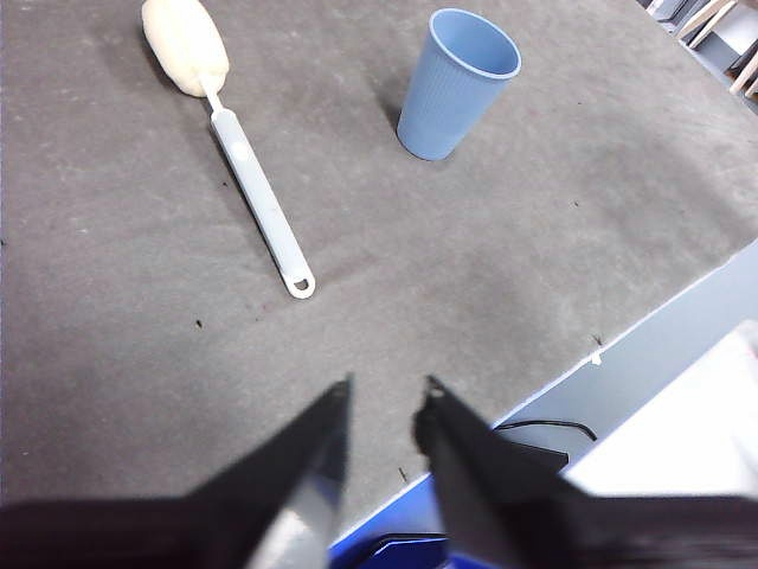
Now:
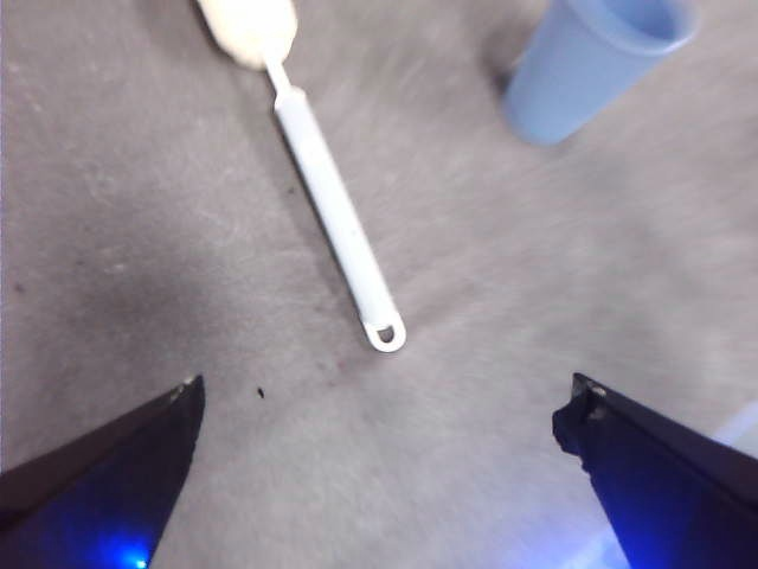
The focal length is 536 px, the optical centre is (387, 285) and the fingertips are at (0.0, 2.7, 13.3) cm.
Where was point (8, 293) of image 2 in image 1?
out of view
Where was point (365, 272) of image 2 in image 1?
[284, 240]
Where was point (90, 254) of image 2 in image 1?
[60, 221]
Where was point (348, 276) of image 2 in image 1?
[271, 243]
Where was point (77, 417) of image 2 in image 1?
[49, 335]
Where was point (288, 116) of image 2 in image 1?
[221, 127]
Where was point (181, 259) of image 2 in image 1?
[134, 227]
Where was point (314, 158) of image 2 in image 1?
[243, 157]
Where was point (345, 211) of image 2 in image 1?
[268, 196]
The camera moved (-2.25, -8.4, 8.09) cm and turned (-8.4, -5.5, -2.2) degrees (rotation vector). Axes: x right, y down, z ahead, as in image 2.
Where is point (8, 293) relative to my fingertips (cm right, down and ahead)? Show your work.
Same point in image 1: out of view, so can't triangulate
Depth by eye ≈ 25.6 cm
Right of the camera = (x - centre x) · depth / focal length = (8 - 387) · 25.6 / 536 = -18.1 cm
Down from the camera = (y - centre y) · depth / focal length = (293 - 285) · 25.6 / 536 = 0.4 cm
From the fingertips = (right, down, depth) - fingertips = (-18.1, 0.4, 25.6) - (0.0, 2.7, 13.3) = (-18.1, -2.3, 12.3) cm
Between the fingers? no
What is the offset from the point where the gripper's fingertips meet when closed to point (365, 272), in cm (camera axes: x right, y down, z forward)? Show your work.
Same point in image 1: (284, 240)
Lens distortion: small
Corrected for the turn = (284, 240) rotated by (8.4, 5.5, 2.2) degrees = (338, 157)
Disparity in y = 157 - 272 = -115 px
Pixels from centre = 157 - 285 = -128 px
Depth = (focal length · move down - pixels from centre · move ahead) / disparity = (536 · (-8.4) - (-128) · 8.09) / (-115) = (-4502.4 - (-1035.52)) / (-115) = -3466.88 / (-115) = 30.1 cm
Right of the camera = (x - centre x) · depth / focal length = (365 - 387) · 30.1 / 536 = -1.2 cm
Down from the camera = (y - centre y) · depth / focal length = (272 - 285) · 30.1 / 536 = -0.7 cm
From the fingertips = (right, down, depth) - fingertips = (-1.2, -0.7, 30.1) - (0.0, 2.7, 13.3) = (-1.2, -3.4, 16.8) cm
Between the fingers? no
